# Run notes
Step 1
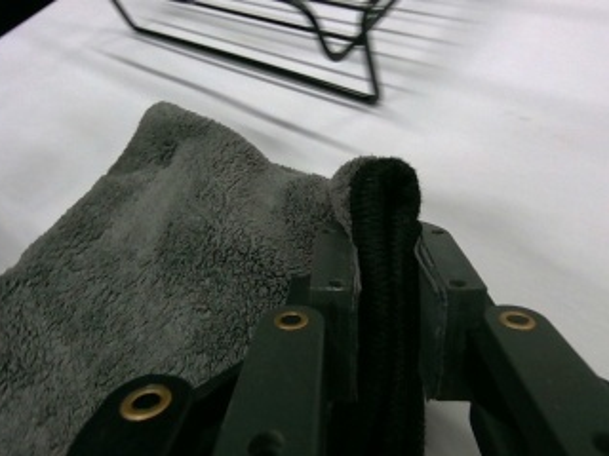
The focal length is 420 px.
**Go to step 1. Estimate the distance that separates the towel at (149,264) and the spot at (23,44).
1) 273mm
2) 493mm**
1

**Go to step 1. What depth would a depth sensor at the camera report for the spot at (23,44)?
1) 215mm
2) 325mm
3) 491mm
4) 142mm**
2

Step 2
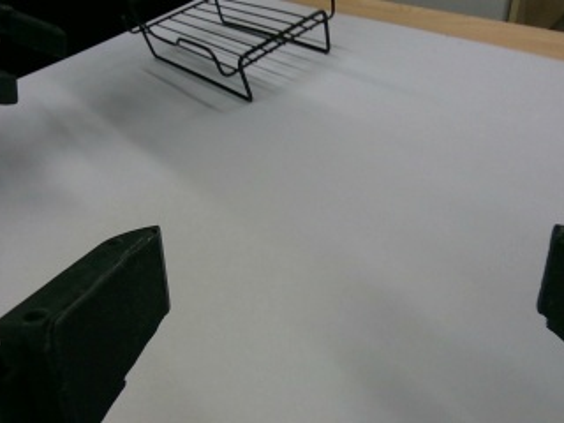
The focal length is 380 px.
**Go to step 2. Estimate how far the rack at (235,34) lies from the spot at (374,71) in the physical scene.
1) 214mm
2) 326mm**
1

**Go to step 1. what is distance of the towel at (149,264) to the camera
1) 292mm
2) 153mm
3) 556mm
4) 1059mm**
2

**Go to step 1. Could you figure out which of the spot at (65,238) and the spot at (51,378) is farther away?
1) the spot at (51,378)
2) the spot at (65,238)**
2

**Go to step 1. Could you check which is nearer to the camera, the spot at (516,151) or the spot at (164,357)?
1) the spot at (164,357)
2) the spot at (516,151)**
1

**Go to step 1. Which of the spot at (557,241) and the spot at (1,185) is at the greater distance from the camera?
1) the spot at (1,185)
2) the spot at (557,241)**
1

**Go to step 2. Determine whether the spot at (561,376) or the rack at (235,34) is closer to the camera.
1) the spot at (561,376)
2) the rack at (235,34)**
1

